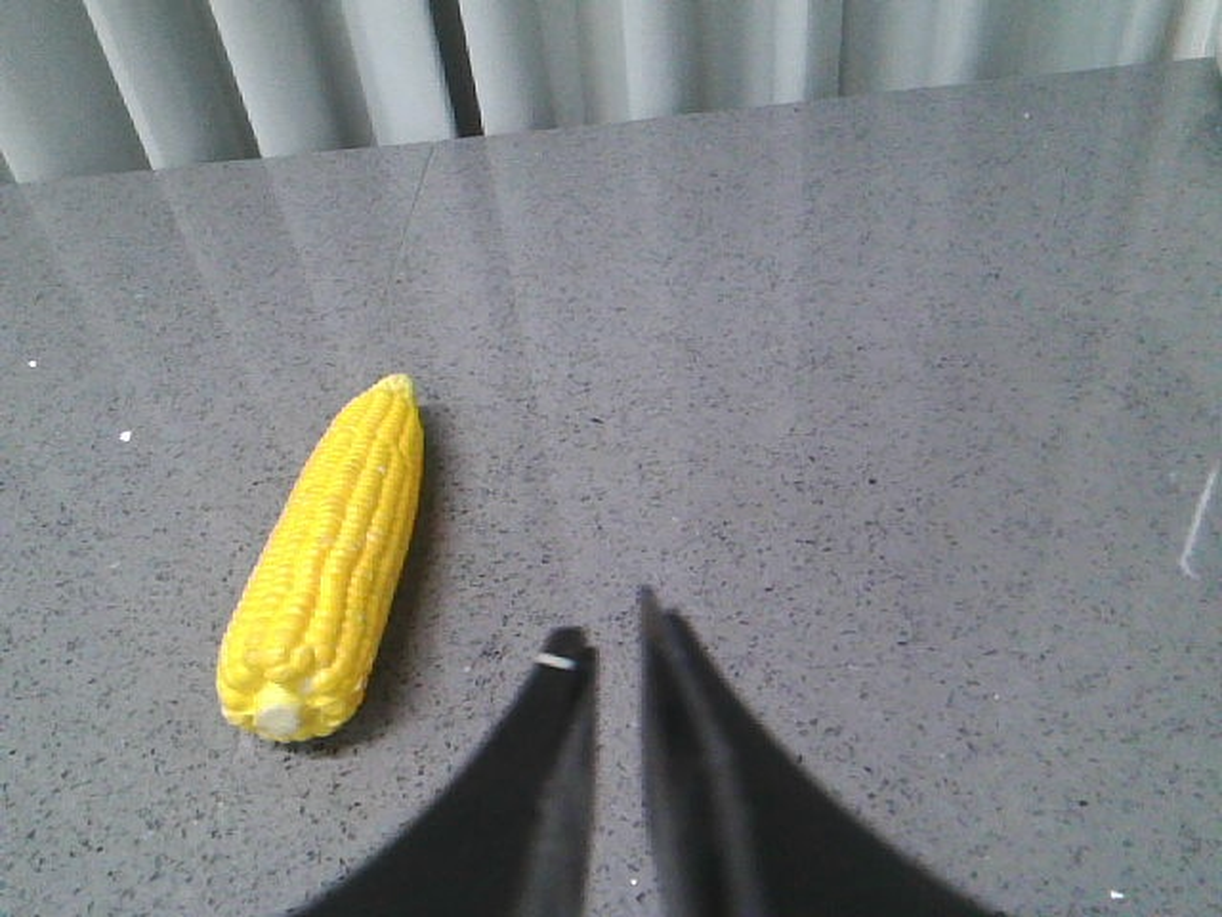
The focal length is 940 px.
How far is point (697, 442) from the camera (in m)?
0.418
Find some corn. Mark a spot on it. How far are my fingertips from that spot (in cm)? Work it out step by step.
Where the fingertips would meet: at (629, 694), depth ≈ 11.7 cm
Corn: at (302, 635), depth ≈ 29.4 cm
Ahead = object depth - fingertip depth = 29.4 - 11.7 = 17.7 cm
Right of the fingertips ≈ -9.7 cm
Down from the fingertips ≈ 3.0 cm
Distance = √(ahead² + right² + down²) = √(17.7² + (-9.7)² + 3.0²) = 20.4 cm
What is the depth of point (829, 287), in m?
0.505
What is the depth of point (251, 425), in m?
0.461
